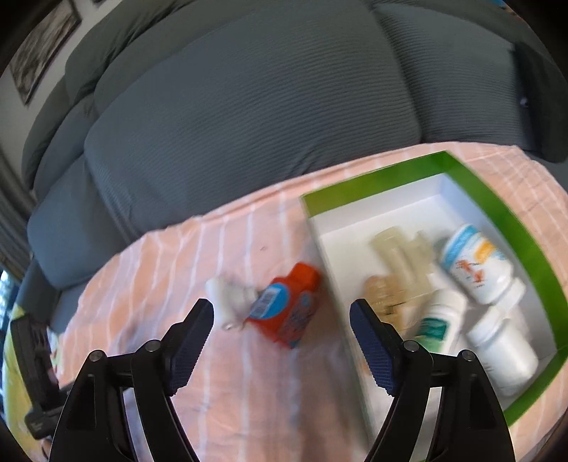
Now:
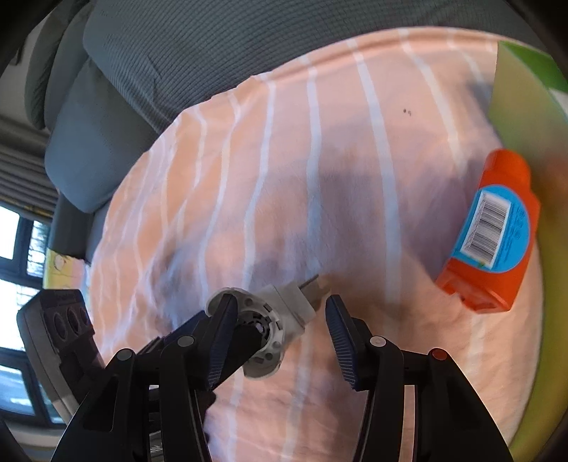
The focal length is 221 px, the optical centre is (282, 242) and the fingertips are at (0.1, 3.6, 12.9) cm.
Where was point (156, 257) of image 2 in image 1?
[123, 331]
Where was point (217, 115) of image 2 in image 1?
[169, 241]
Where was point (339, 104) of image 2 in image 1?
[234, 243]
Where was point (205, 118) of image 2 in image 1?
[161, 242]
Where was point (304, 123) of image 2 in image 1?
[215, 254]
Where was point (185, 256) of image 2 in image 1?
[143, 332]
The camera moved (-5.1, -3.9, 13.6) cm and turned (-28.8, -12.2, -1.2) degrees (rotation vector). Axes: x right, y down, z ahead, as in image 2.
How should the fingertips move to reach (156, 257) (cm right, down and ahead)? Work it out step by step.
Same point in image 1: (123, 331)
Lens distortion: too large to triangulate
Depth ~ 25.0 cm
Right of the camera ~ -16.2 cm
Down from the camera ~ 2.0 cm
From the fingertips = (right, down, depth) - fingertips = (-16.2, 2.0, 25.0) - (0.1, 3.6, 12.9) = (-16.3, -1.6, 12.1) cm
Between the fingers? no
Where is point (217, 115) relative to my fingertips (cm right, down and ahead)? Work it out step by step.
Same point in image 1: (169, 241)
Lens distortion: too large to triangulate
Depth ~ 24.5 cm
Right of the camera ~ -8.5 cm
Down from the camera ~ -16.6 cm
From the fingertips = (right, down, depth) - fingertips = (-8.5, -16.6, 24.5) - (0.1, 3.6, 12.9) = (-8.6, -20.2, 11.6) cm
Between the fingers? no
